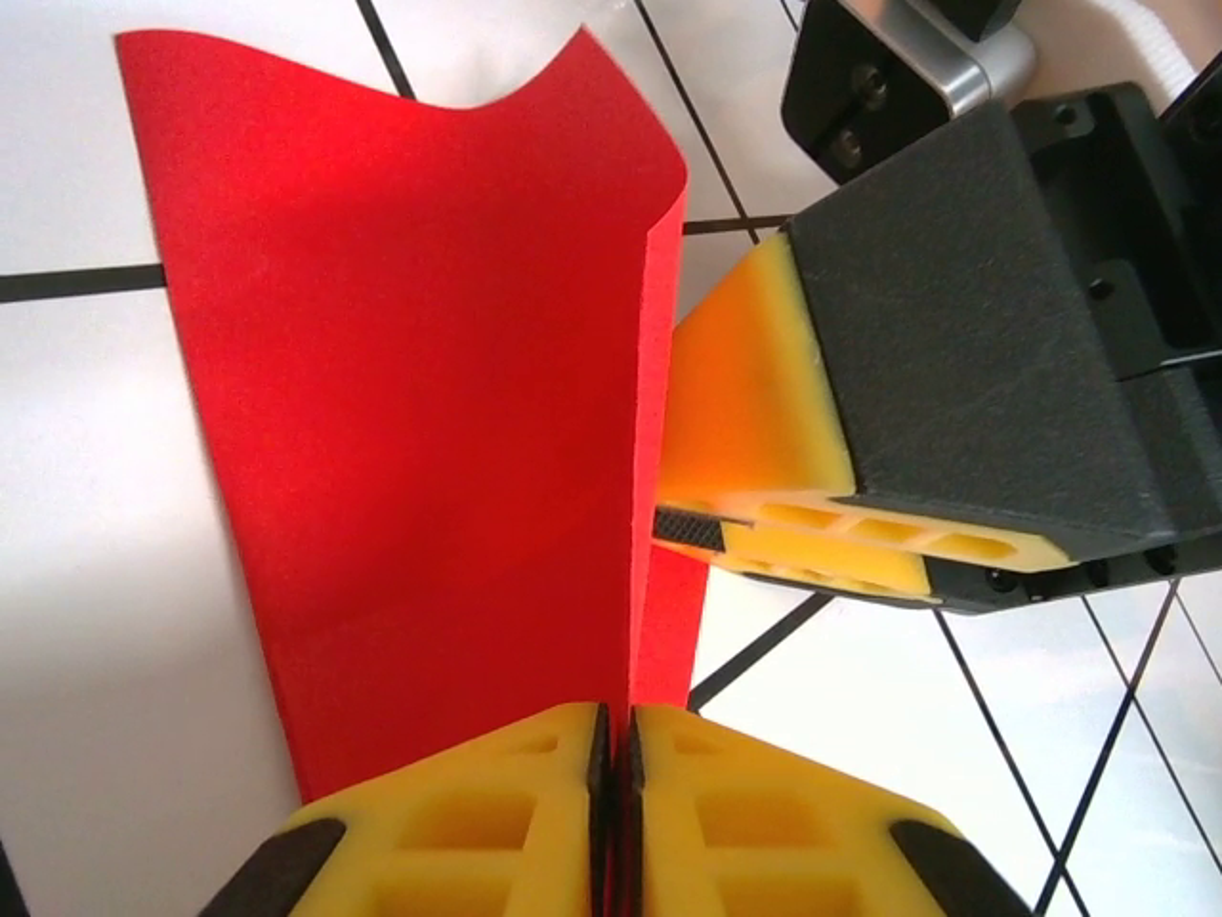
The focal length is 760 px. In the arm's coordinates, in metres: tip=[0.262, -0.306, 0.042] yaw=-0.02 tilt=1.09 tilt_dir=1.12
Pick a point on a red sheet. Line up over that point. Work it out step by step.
Red sheet: at (422, 297)
Spot straight below the gripper: (483, 760)
Offset right in the picture ≈ -0.020 m
Offset up in the picture ≈ 0.081 m
Picture right, in the arm's axes = (cos(yaw), sin(yaw)) = (cos(-0.02), sin(-0.02)) = (1.000, -0.020)
Picture up, in the arm's axes = (-sin(yaw), cos(yaw)) = (0.020, 1.000)
Move = offset right × picture right + offset up × picture up = -0.020 × (1.000, -0.020) + 0.081 × (0.020, 1.000) = (-0.018, 0.081) m
Target = tip + move = (0.262, -0.306) + (-0.018, 0.081) = (0.244, -0.225) m
Length of the move = √((-0.018)² + 0.081²) = 0.083 m
Already lined up (within 0.02 m)? 0.083 ≥ 0.02, so no
